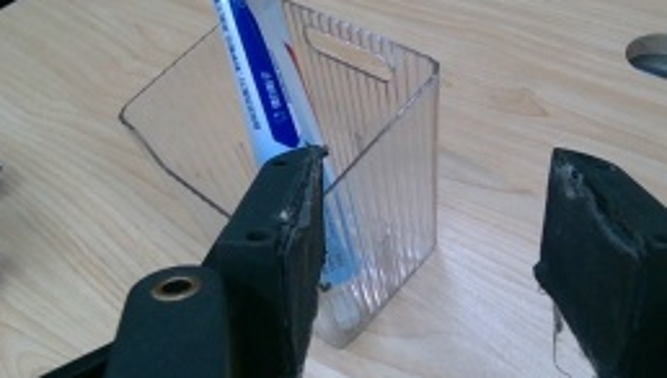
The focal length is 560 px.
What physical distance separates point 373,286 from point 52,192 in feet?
0.774

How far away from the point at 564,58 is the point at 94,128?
0.334 m

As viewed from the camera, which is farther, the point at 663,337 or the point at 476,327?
the point at 476,327

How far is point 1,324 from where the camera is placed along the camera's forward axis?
31.9 centimetres

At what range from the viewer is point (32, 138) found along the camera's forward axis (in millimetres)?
419

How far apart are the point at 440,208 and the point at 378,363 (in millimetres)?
94

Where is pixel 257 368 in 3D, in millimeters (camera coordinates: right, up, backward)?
(-10, -25, -81)

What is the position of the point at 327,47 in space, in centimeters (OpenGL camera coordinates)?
(-0.2, 6.5, -26.1)

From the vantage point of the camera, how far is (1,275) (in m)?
0.342

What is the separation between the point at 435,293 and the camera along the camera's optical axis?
0.277 metres

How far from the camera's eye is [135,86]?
1.431ft

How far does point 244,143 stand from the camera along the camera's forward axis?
30.4 cm

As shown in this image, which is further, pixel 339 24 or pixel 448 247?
pixel 448 247

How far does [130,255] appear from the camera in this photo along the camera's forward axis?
33.2cm

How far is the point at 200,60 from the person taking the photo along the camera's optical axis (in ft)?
0.857

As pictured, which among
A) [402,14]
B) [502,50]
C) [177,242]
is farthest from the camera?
[402,14]

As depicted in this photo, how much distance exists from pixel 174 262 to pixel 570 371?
8.36 inches
